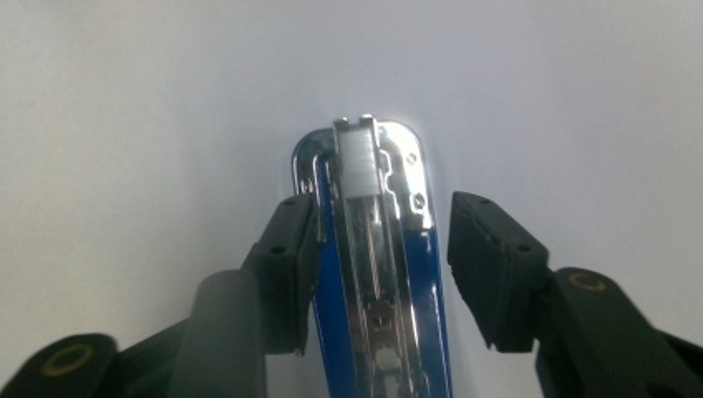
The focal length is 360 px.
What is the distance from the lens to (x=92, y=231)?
163mm

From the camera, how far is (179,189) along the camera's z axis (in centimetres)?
16.3

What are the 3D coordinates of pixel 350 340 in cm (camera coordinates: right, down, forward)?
(0.0, 5.3, 13.4)

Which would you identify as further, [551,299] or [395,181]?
[395,181]

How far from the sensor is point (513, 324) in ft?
0.243

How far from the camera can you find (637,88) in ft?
0.522

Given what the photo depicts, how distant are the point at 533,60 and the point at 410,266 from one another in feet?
0.354

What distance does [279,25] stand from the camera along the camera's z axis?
0.167 meters

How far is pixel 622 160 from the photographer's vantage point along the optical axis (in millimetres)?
157

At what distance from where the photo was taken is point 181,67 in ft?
0.549

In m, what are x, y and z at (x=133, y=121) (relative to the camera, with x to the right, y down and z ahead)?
(-0.101, -0.036, 0.166)

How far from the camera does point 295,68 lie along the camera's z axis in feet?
0.543

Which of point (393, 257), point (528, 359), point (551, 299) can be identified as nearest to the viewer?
point (551, 299)

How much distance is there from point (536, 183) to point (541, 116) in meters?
0.030

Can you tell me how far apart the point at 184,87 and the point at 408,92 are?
4.07 inches

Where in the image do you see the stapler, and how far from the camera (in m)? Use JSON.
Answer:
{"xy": [373, 274], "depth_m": 0.127}

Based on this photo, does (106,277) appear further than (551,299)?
Yes
